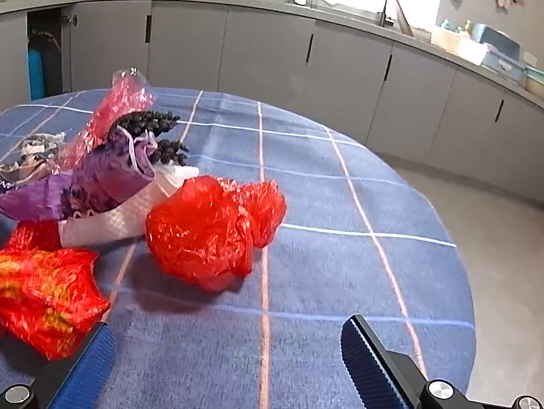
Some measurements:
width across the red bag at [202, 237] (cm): 6
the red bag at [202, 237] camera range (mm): 177
